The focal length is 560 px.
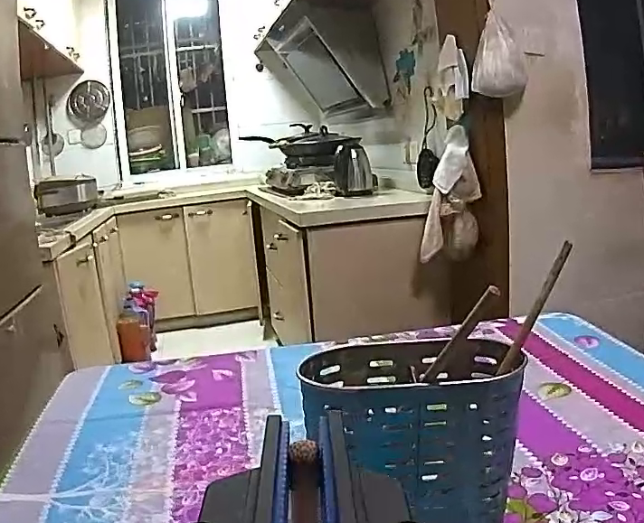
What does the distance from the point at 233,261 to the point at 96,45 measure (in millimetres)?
1710

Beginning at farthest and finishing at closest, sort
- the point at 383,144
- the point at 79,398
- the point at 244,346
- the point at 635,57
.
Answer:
1. the point at 244,346
2. the point at 383,144
3. the point at 635,57
4. the point at 79,398

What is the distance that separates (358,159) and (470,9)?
31.84 inches

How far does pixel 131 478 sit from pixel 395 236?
1.49 meters

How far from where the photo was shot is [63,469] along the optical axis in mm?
493

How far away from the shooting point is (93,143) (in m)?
3.31

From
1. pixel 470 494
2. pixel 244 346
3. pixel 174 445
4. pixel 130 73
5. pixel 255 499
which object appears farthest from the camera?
pixel 130 73

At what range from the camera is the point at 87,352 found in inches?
75.81

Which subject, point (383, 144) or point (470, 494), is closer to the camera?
point (470, 494)

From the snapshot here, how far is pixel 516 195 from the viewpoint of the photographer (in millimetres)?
1641

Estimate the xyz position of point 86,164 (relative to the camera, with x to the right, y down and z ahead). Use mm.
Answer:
(-1499, -630, 3308)

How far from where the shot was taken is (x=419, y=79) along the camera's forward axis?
207.7 cm

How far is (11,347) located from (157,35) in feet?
9.76

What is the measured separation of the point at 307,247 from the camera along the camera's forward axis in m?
1.81

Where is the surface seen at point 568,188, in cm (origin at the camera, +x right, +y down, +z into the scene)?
(80.9, -24.5, 169.7)

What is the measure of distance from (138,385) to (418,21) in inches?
70.07

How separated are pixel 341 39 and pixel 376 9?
22.2cm

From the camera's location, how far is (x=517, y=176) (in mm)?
1631

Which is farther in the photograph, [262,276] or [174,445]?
[262,276]

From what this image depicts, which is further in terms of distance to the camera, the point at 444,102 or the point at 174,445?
the point at 444,102

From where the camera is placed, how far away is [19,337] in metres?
1.03

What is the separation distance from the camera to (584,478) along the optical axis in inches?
16.75

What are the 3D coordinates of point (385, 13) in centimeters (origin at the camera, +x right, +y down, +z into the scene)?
(28.6, -109.2, 226.8)
